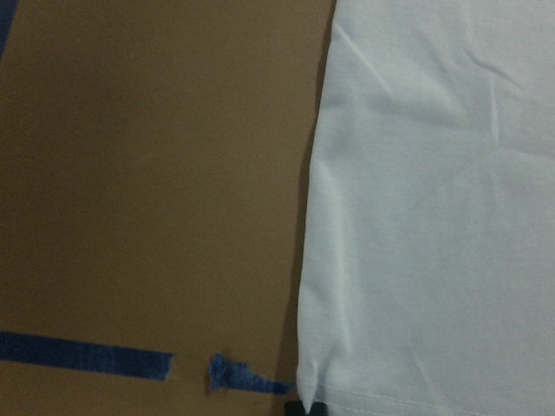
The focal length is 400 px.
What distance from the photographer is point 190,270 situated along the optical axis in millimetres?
161

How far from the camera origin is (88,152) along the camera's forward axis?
6.34 inches

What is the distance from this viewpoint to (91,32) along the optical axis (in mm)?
168

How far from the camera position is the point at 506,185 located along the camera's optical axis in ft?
0.608

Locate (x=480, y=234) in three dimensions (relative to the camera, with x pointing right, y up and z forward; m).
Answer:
(0.091, -0.011, 0.180)

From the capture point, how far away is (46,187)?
6.18 inches

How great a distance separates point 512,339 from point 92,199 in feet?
0.612

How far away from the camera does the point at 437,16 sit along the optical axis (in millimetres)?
192

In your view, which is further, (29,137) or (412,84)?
(412,84)

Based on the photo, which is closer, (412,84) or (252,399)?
(252,399)

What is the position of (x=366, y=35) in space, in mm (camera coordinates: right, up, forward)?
(41, 80, 185)

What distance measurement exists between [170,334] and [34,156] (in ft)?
0.288

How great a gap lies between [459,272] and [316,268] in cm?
6.4

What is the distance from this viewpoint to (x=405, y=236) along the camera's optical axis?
175 mm

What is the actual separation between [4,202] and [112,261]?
0.047 metres

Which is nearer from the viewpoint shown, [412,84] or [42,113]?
[42,113]

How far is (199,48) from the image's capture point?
0.173 metres

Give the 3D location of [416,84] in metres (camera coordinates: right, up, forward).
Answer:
(0.064, 0.058, 0.185)

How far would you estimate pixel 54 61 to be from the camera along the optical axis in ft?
0.538

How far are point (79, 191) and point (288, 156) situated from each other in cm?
8.5

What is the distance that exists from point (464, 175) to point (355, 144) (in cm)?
5.3
